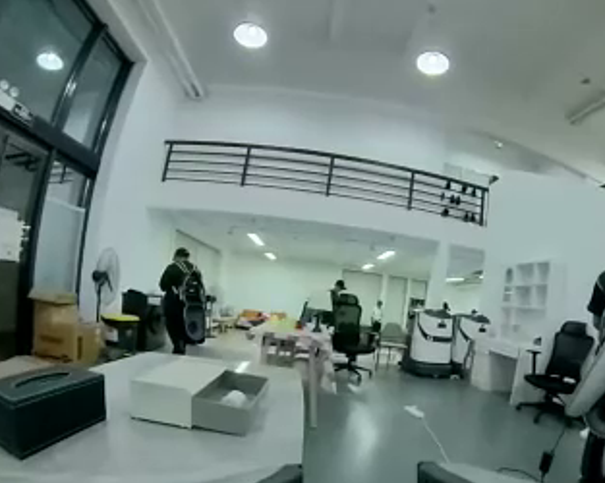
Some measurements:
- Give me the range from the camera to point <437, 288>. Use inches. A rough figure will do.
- That's 185 in.
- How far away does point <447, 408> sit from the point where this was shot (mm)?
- Approximately 2373 mm.
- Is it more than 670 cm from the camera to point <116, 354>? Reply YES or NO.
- NO
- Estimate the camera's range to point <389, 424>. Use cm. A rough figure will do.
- It's 200 cm away.
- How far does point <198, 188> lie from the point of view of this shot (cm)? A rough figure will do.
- Close to 512 cm.
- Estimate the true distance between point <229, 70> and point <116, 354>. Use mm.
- approx 4927 mm
